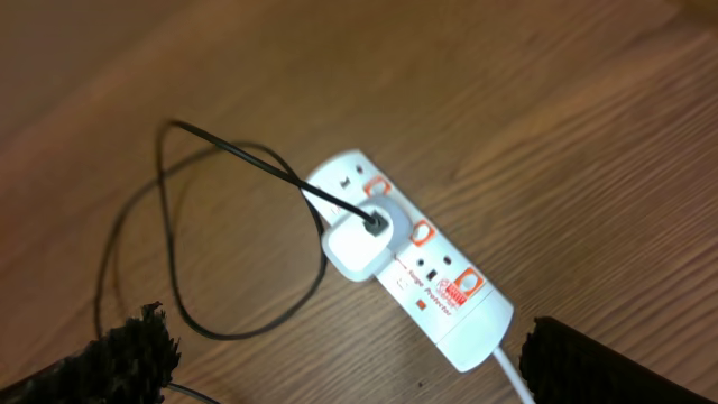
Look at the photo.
For the fingertips to be even with the white adaptor at x=454, y=304, the arm must advance 15.2 cm.
The horizontal offset in the image from the tool tip to the white adaptor at x=454, y=304 is 7.6 cm right.
